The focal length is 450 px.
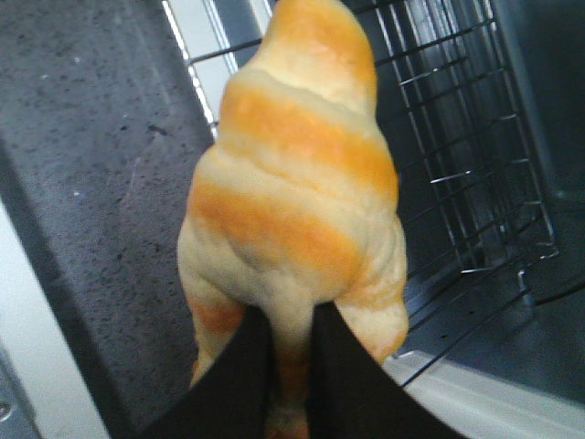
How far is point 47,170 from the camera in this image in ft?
0.65

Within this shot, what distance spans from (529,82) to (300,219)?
0.29 m

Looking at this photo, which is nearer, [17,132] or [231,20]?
[17,132]

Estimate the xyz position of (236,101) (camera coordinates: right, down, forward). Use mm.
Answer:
(-14, -25, 104)

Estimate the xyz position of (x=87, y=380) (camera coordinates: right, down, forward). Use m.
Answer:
(-0.092, 0.075, 0.199)

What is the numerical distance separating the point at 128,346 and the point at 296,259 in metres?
0.15

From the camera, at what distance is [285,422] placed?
0.11 metres

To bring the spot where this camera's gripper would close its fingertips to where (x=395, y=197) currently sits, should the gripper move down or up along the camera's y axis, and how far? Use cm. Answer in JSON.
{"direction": "up", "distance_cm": 3.5}

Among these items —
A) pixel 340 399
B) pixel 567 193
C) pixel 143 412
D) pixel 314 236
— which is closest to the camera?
pixel 340 399

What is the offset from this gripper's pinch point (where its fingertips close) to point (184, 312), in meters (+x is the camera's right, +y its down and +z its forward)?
(-0.057, 0.019, 0.108)

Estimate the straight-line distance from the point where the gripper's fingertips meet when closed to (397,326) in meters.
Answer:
0.03

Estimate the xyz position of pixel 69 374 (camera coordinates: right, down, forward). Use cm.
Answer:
(-8.7, 6.3, 17.4)

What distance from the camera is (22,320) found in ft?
0.55

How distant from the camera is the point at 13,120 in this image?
19.1 centimetres

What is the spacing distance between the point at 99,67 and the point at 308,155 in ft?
0.53

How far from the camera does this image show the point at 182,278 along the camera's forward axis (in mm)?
111

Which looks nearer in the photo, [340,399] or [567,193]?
[340,399]

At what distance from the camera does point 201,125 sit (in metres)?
0.24

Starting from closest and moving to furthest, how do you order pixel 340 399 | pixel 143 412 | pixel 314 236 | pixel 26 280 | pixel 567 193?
pixel 340 399, pixel 314 236, pixel 26 280, pixel 143 412, pixel 567 193

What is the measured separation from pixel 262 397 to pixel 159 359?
15.9 cm

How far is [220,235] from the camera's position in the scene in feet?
0.33

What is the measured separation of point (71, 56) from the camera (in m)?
0.21

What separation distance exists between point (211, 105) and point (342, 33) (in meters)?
0.11

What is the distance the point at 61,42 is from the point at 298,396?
0.623 ft

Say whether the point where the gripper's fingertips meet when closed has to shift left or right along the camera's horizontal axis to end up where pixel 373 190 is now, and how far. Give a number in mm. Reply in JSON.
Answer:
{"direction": "right", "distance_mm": 18}

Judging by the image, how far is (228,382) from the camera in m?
0.08

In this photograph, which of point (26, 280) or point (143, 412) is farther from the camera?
point (143, 412)
